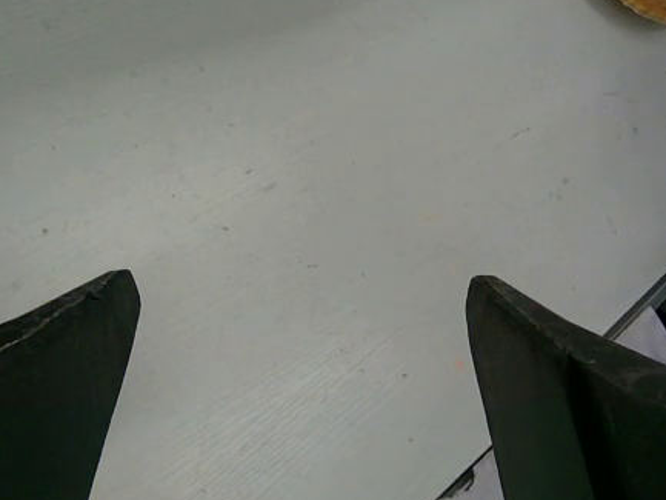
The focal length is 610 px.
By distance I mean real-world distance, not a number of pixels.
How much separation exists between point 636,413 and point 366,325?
0.300 m

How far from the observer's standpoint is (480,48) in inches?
17.76

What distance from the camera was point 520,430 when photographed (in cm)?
11.2

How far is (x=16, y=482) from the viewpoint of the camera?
95mm

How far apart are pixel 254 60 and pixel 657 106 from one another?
1.185 ft

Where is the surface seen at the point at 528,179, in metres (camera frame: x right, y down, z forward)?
(0.143, -0.052, 0.444)

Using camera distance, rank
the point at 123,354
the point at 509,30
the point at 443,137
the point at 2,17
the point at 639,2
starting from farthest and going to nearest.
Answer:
the point at 639,2, the point at 509,30, the point at 443,137, the point at 2,17, the point at 123,354

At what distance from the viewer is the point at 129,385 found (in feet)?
1.013

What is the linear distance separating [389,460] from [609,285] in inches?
8.70

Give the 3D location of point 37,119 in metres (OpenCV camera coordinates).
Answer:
(-0.158, -0.070, 0.314)

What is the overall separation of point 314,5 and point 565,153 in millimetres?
221

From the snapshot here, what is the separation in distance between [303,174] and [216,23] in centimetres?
10.9

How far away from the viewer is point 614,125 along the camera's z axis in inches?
19.40

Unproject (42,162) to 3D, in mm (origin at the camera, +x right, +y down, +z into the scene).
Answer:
(-153, -46, 312)

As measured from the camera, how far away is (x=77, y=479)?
0.118m

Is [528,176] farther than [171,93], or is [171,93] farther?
[528,176]

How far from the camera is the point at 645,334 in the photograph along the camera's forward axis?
455 millimetres

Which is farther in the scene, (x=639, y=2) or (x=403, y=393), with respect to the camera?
(x=639, y=2)

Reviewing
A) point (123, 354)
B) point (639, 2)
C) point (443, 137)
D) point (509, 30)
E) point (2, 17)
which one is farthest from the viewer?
point (639, 2)

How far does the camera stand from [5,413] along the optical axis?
0.300ft

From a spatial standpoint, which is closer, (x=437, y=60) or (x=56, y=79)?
(x=56, y=79)

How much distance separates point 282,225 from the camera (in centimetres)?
35.9

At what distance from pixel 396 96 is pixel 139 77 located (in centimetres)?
17.0
